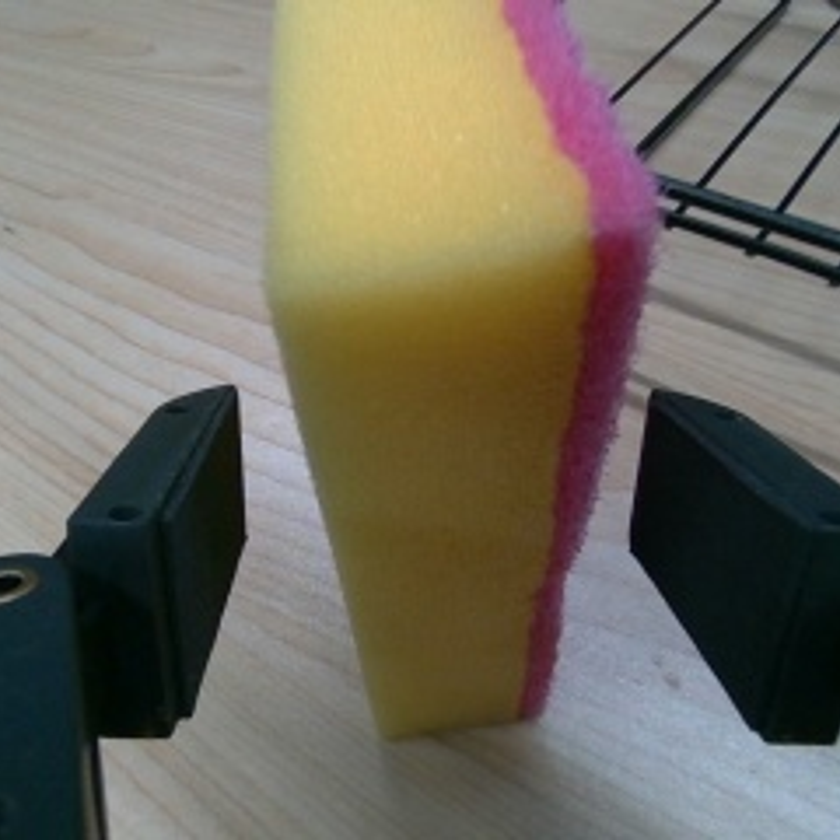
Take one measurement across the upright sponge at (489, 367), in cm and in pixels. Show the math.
Real size ≈ 2.8 cm
Opposite edges: (285, 367), (624, 367)
Size in the image = 624 − 285 = 339 px
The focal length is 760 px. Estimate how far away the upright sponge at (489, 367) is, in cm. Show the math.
Distance from the camera = focal length × real size ÷ size in the image = 760 × 2.8 ÷ 339 = 6.3 cm
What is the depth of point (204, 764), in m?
0.139
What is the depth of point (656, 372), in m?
0.186
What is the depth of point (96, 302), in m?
0.222
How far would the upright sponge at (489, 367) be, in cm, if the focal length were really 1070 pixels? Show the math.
Distance from the camera = focal length × real size ÷ size in the image = 1070 × 2.8 ÷ 339 = 8.8 cm
